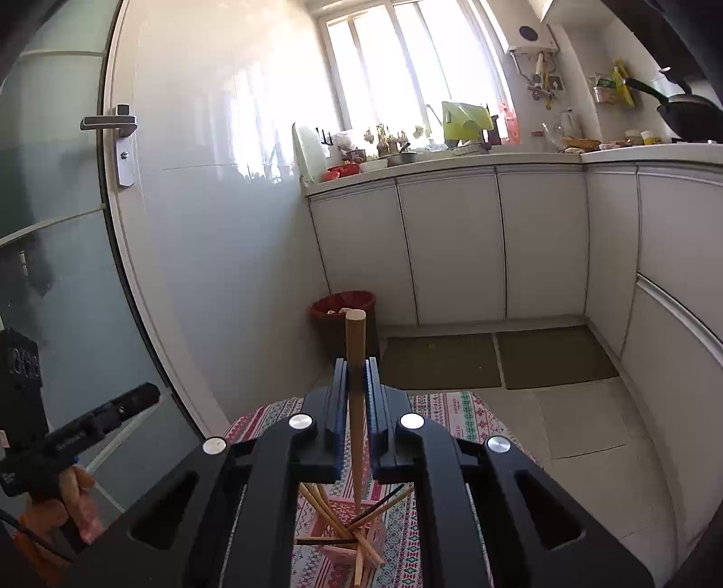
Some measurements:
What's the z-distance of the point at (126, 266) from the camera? 35.4 cm.
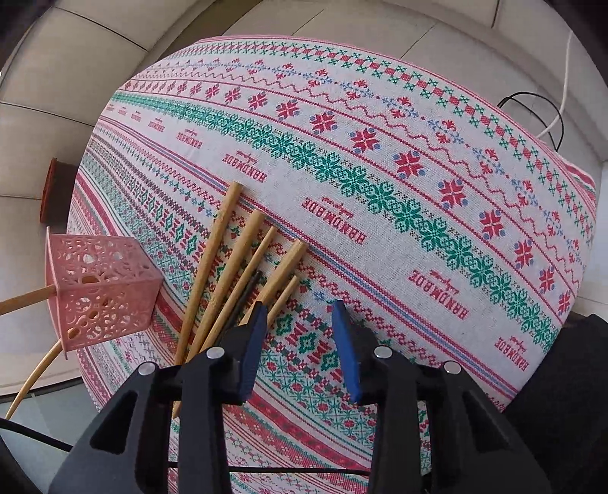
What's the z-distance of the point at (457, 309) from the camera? 10.1 cm.
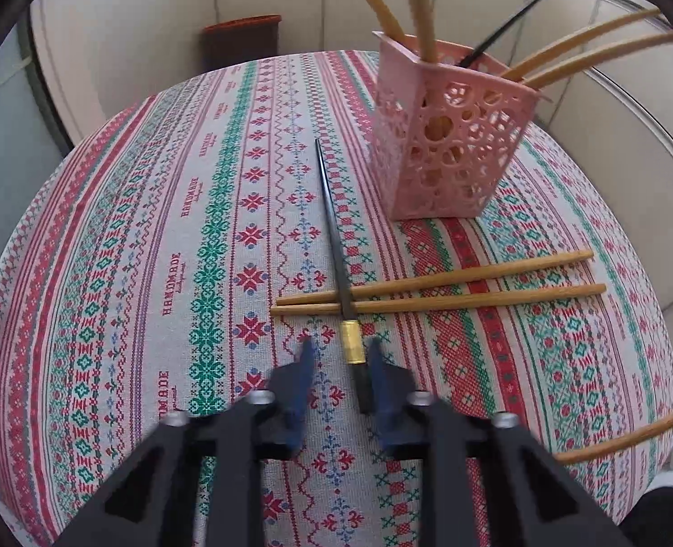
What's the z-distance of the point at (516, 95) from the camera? 8.6 cm.
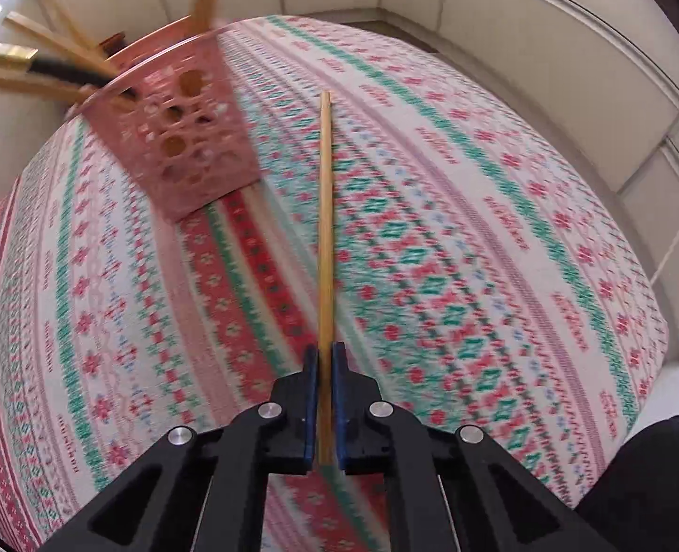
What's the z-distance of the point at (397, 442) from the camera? 6.3 cm.
